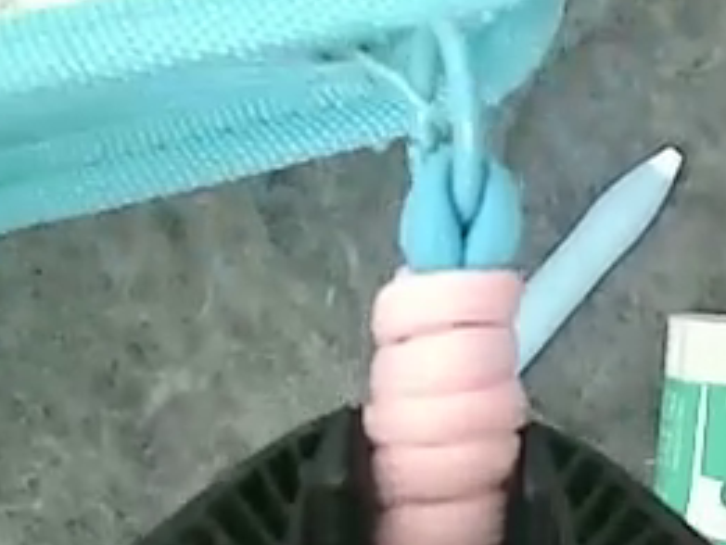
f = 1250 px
[request] Tell me if the blue pen @ (596, 262) is beyond 37 cm from the camera. Answer yes or no.
[reply] no
[request] How far from the camera would you say the green-and-white stick @ (713, 429) is? Measure in cm. Just the number.
[reply] 23.5
[request] What is the depth value of the spot at pixel (602, 223)? Measure in cm. Just the number.
[reply] 24.8
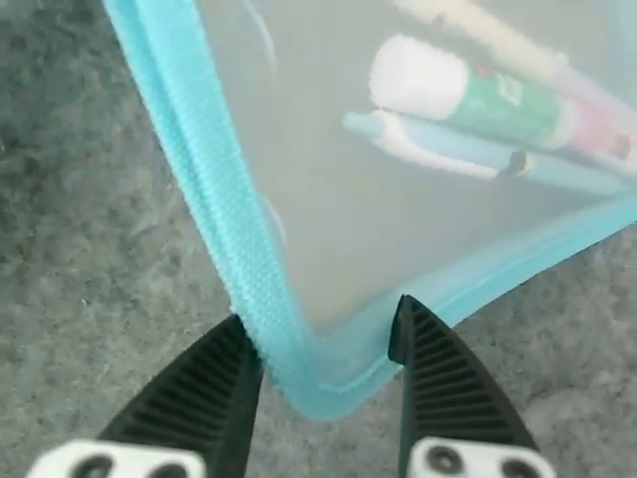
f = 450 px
[request] Tell me if the spot at pixel (497, 456) is beyond 4 cm from the camera. Answer yes or no.
[reply] yes
[request] How far from the camera would you say the spot at pixel (555, 269) is? Measure in cm. Just the number.
[reply] 20.7
[request] What is the depth value of the spot at pixel (375, 458)? Measure in cm. Just the number.
[reply] 20.4
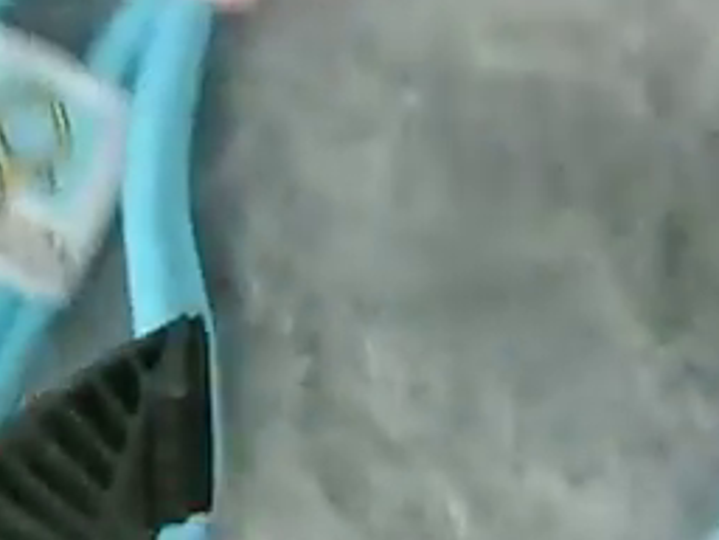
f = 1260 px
[request] Tell me if the spot at pixel (450, 434) is beyond 7.3 cm from the camera. Answer yes or no.
[reply] yes
[request] How far from the camera would you say the spot at pixel (268, 428) is? Measure in cm. Just the number.
[reply] 17.5
[request] What is the depth value of the spot at pixel (296, 156)? Measure in cm. Just the number.
[reply] 17.2
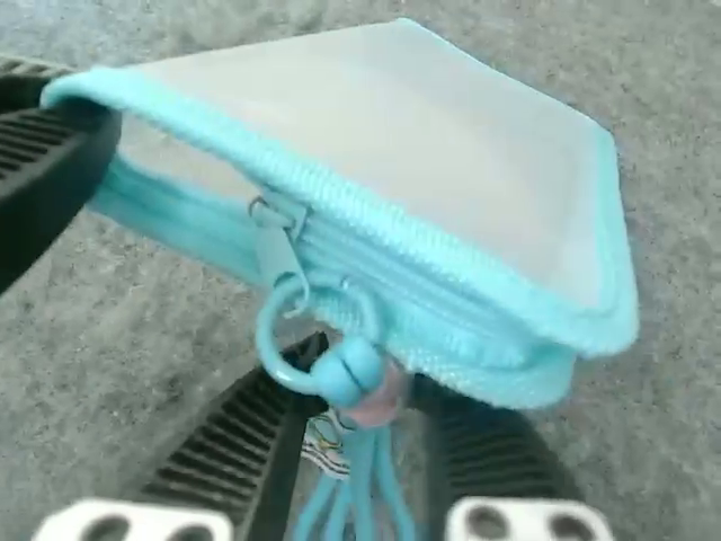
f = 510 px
[request] Tell me if the slider @ (276, 241) is beyond 6 cm from the camera. Answer yes or no.
[reply] yes
[request] How far from the camera would you say the spot at pixel (178, 266) is? Measure in cm. Just the number.
[reply] 22.3
[request] What is the depth value of the spot at pixel (237, 366)? Measure in cm. Just the number.
[reply] 20.4
